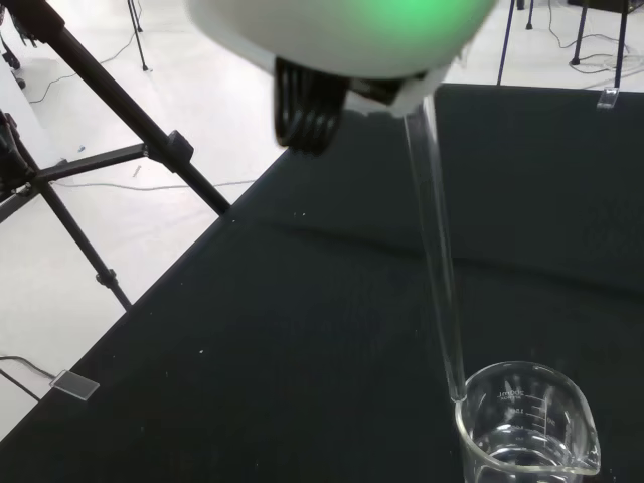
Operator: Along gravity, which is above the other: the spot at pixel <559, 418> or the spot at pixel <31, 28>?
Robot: It's the spot at pixel <31, 28>.
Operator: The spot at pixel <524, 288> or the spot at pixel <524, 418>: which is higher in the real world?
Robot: It's the spot at pixel <524, 418>.
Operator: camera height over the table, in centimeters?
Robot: The camera is at 38.6 centimetres.
